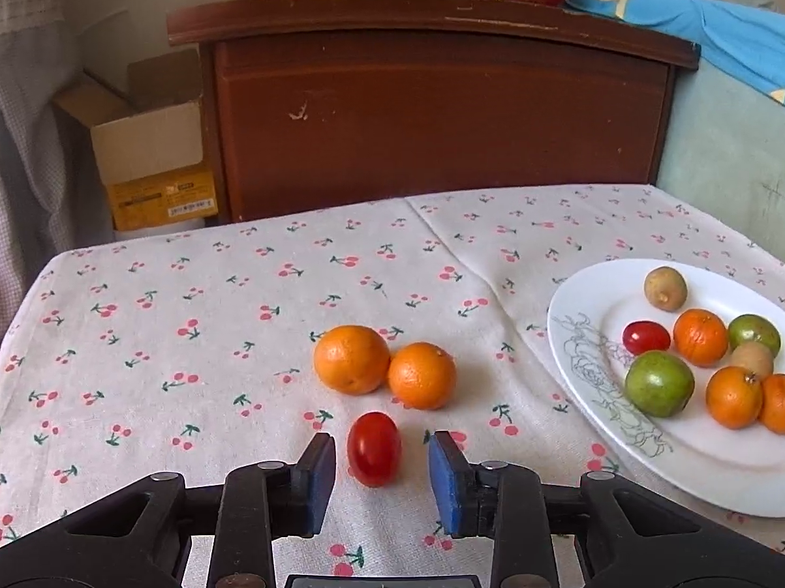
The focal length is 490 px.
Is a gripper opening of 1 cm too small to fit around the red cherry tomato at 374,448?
Yes.

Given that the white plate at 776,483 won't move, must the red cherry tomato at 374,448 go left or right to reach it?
Right.

